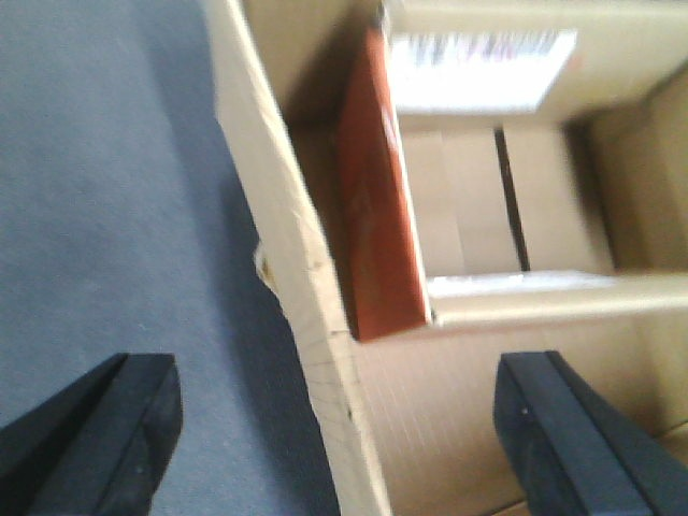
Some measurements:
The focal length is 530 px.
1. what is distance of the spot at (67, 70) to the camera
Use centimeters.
36.3
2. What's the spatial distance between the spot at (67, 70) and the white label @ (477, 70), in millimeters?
269
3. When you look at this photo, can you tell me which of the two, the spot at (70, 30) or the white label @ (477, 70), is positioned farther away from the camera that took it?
spot at (70, 30)
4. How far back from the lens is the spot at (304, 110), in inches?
14.1
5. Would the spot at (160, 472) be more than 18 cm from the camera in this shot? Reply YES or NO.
NO
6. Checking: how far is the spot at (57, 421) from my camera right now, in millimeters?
79
